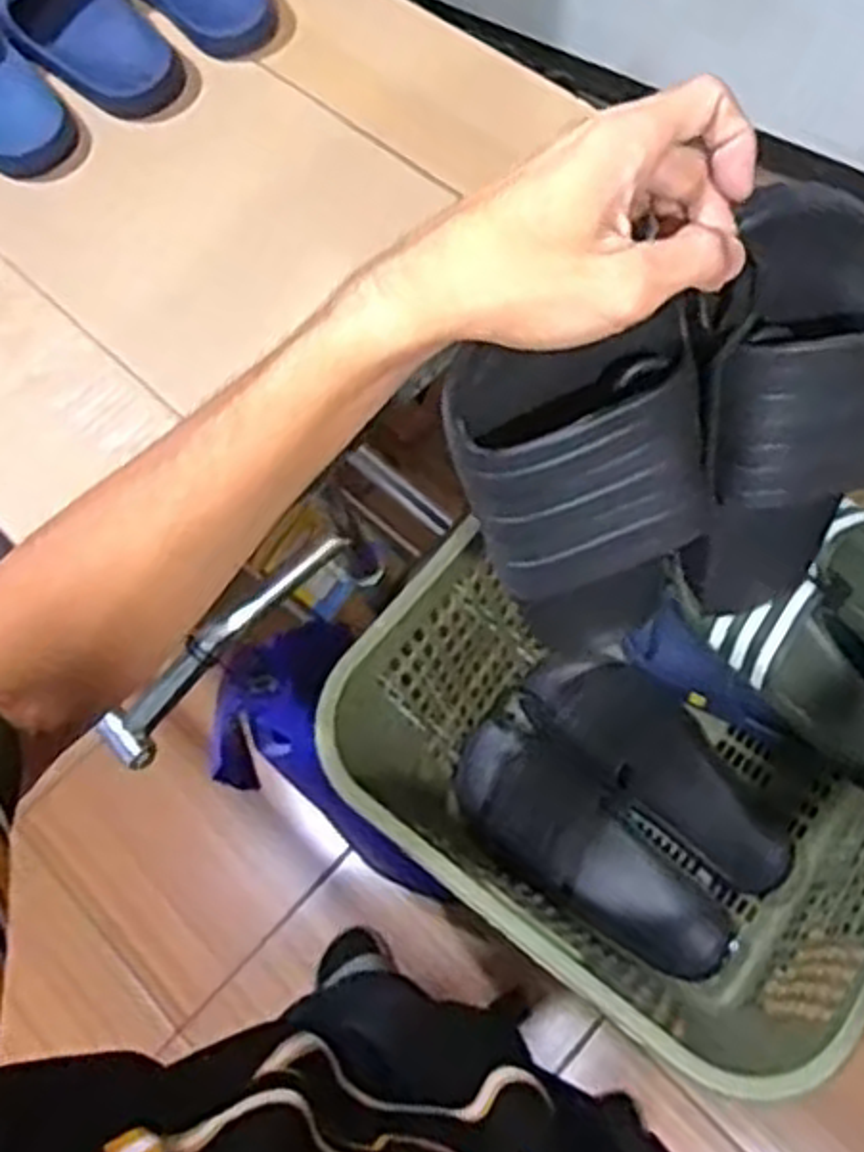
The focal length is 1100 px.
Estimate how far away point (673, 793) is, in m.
0.977
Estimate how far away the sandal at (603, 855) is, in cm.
96.5
